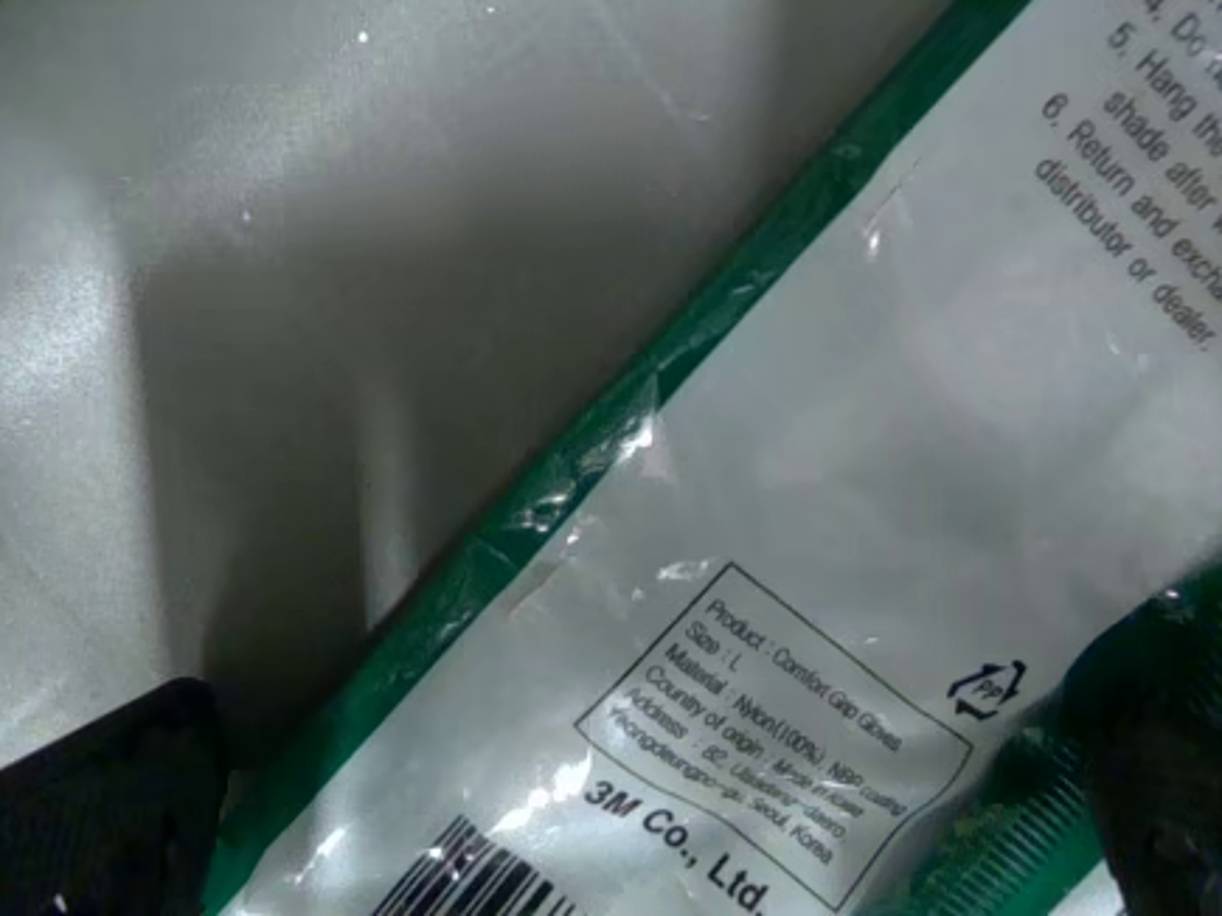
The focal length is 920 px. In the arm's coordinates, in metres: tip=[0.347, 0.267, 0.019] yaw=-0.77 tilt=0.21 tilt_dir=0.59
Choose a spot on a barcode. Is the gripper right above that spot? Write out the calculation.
Barcode: pixel (470, 861)
Going straight down, the gripper lands at: (641, 735)
Offset right in the image ≈ -0.018 m
Offset up in the image ≈ -0.013 m
Image right, in the arm's axes = (cos(yaw), sin(yaw)) = (cos(-0.77), sin(-0.77)) = (0.718, -0.696)
Image up, in the arm's axes = (-sin(yaw), cos(yaw)) = (0.696, 0.718)
Move = offset right · image right + offset up · image up = -0.018 · (0.718, -0.696) + (-0.013) · (0.696, 0.718) = (-0.022, 0.003) m
Goal = tip + move = (0.347, 0.267) + (-0.022, 0.003) = (0.325, 0.270) m
Length of the move = √((-0.022)² + 0.003²) = 0.022 m
Lined up (within 0.02 m)? 0.022 ≥ 0.02, so no
